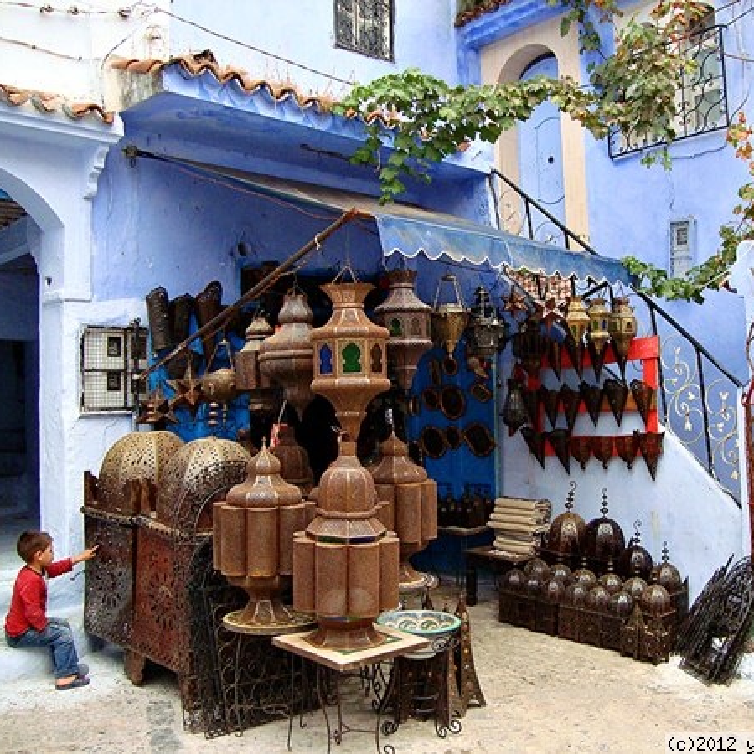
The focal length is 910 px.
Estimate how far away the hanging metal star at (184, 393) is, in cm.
654.3
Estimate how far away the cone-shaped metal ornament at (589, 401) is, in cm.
794.9
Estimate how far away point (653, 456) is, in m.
7.504
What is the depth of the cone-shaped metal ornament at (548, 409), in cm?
835.2
